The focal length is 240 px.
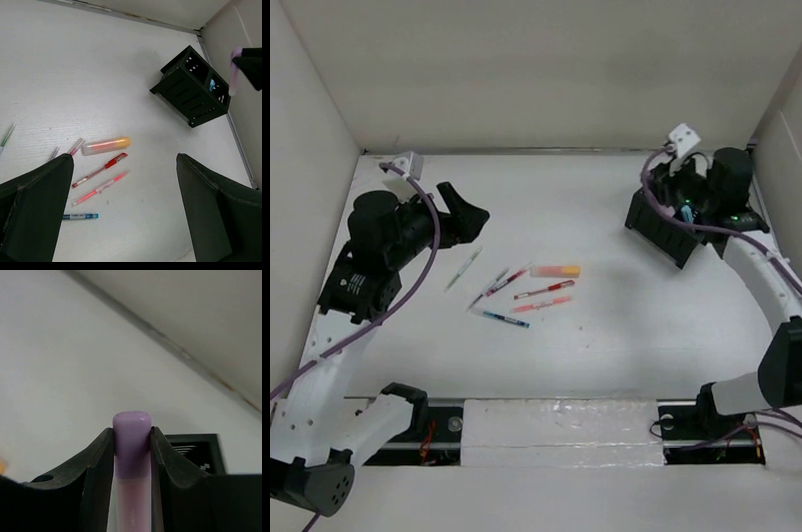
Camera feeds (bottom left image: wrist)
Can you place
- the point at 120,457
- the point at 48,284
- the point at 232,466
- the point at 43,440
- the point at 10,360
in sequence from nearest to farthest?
the point at 120,457 < the point at 43,440 < the point at 232,466 < the point at 10,360 < the point at 48,284

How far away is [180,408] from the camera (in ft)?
1.52

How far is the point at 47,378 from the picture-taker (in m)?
0.45

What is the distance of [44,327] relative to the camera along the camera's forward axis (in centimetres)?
50.1

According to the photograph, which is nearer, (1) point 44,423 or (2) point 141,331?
(1) point 44,423

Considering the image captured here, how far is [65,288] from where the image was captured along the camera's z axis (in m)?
0.56

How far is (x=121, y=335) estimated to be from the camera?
1.724ft

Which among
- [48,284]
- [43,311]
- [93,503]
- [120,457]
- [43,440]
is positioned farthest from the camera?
[48,284]

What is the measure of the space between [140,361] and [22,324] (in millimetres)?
253

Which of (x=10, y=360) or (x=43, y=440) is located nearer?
(x=43, y=440)

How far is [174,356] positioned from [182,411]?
0.13 metres

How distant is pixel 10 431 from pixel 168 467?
0.37 metres

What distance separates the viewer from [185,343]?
0.53m

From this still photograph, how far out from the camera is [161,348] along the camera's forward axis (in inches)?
20.77

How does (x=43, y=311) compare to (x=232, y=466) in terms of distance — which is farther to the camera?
(x=43, y=311)

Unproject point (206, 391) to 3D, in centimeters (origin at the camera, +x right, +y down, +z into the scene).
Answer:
(15.8, -2.0, 49.3)

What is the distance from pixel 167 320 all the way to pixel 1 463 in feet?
1.37

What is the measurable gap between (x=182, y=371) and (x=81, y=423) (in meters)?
0.24

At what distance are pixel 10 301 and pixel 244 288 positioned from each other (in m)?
0.47

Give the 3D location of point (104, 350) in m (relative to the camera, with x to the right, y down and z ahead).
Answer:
(-0.055, -0.104, 0.498)

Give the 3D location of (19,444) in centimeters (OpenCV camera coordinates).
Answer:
(-17.7, 7.0, 38.5)

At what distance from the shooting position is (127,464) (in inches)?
5.53

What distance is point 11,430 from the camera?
1.290 ft
